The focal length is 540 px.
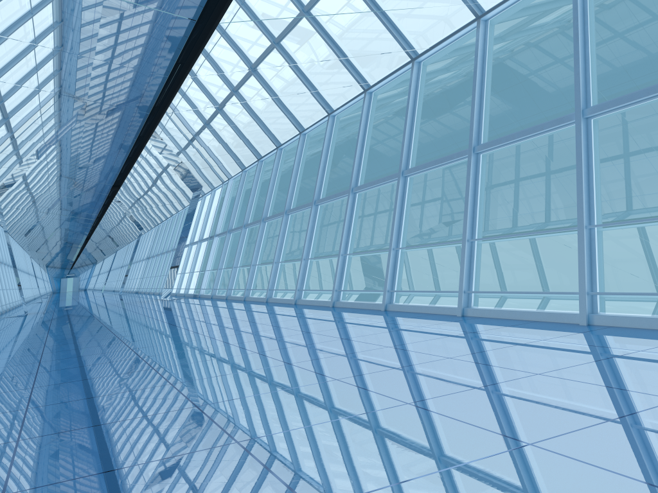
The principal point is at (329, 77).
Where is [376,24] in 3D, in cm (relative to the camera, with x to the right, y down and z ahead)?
(69, -77, 798)

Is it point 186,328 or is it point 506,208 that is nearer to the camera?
point 186,328

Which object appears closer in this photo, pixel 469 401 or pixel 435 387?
pixel 469 401

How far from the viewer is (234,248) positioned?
33.7 meters

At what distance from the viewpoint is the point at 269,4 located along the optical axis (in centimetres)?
620

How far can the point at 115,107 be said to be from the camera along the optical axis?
31.0 feet

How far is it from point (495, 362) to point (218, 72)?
18.1 ft

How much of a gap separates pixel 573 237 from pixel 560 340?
4938 cm

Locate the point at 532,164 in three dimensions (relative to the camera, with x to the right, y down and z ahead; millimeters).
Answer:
(18491, 7965, 49465)

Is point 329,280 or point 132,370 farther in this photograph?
point 329,280

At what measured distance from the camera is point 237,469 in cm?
234

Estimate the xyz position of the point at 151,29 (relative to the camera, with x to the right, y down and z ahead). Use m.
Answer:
(-2.13, -0.57, 6.56)

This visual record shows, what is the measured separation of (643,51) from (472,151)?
2226 inches

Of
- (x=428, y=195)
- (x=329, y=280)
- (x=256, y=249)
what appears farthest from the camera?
(x=428, y=195)

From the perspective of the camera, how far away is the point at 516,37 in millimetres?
54239

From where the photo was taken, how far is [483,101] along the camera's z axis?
27.7ft

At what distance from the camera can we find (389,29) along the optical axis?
8.38 metres

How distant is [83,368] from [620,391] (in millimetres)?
4998

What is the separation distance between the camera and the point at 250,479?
2.21 meters

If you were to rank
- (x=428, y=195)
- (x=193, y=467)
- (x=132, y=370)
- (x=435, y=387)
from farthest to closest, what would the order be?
(x=428, y=195) → (x=132, y=370) → (x=435, y=387) → (x=193, y=467)

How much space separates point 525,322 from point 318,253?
27.5 m

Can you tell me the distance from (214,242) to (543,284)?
34470 mm

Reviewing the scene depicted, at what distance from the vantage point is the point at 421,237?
1557 inches
